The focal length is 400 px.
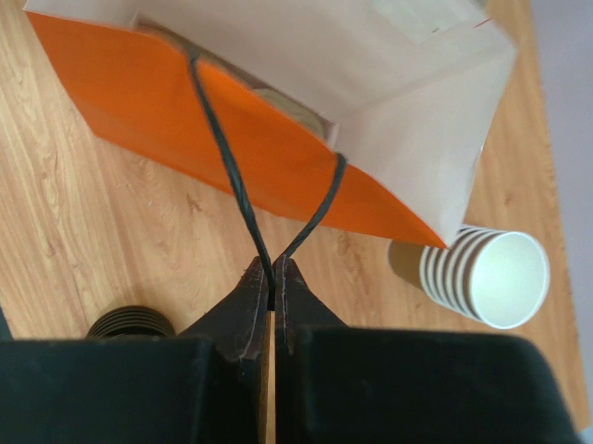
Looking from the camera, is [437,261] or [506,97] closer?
[437,261]

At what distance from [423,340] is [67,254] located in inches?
16.46

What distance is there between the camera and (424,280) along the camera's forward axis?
415 millimetres

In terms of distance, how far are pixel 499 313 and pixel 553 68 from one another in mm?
367

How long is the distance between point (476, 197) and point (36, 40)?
0.535 meters

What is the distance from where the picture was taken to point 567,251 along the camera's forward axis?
60.6 centimetres

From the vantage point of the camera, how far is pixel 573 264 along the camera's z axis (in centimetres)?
60.4

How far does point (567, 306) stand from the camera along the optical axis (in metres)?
0.621

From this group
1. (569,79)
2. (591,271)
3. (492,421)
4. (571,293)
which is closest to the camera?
(492,421)

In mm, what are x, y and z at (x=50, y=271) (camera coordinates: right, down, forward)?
(-241, 48, 374)

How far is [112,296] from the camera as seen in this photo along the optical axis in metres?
0.396

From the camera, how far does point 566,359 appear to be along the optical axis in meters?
0.630

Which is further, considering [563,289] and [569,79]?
[563,289]

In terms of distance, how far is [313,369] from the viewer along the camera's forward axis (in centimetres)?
3.4

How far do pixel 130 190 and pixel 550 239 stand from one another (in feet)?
1.891

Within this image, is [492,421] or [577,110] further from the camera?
[577,110]

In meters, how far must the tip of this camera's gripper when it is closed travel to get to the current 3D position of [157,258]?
0.294

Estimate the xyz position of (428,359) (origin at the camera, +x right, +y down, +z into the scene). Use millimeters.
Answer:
(11, 11, 34)

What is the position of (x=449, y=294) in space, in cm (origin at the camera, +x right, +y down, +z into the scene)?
(14.3, 6.8, 38.3)

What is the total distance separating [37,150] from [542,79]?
63.1 cm

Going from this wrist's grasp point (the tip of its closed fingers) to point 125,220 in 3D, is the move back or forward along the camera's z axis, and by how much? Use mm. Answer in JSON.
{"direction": "forward", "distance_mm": 245}

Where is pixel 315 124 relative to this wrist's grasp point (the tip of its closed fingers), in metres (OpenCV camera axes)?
(0.027, -0.109, 0.230)

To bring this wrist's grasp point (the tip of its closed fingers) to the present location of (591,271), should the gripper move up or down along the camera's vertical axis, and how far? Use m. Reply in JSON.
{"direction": "down", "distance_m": 0.053}

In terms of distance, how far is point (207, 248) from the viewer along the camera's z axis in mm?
426

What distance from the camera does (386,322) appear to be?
51.3 cm

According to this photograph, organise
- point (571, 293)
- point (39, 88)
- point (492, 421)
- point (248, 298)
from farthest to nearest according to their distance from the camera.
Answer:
point (571, 293), point (39, 88), point (248, 298), point (492, 421)

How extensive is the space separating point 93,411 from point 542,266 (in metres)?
0.432
